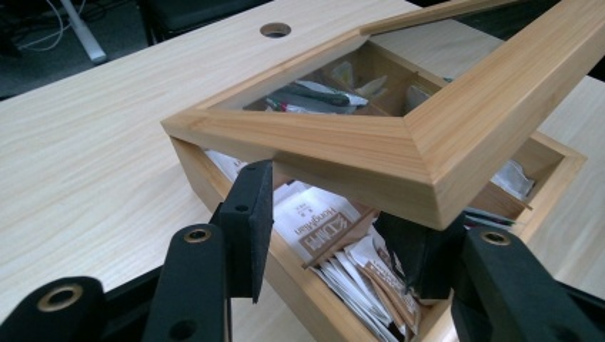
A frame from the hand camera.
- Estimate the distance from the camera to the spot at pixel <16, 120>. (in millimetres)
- 355 mm
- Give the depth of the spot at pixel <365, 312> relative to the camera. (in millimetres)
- 166 mm
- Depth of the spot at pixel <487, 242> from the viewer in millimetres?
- 67 mm
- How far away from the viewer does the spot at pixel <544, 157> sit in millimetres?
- 245 mm
